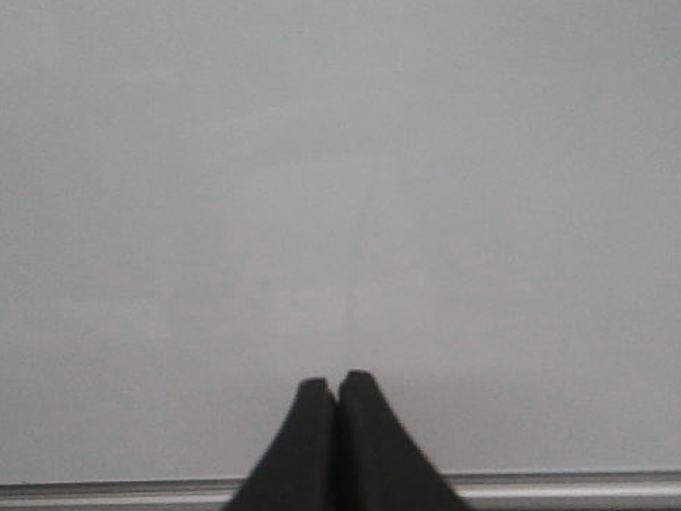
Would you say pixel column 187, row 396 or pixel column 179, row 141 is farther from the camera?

pixel column 187, row 396

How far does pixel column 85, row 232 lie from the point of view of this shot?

30.2 centimetres

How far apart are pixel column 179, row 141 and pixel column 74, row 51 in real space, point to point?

5.2 centimetres

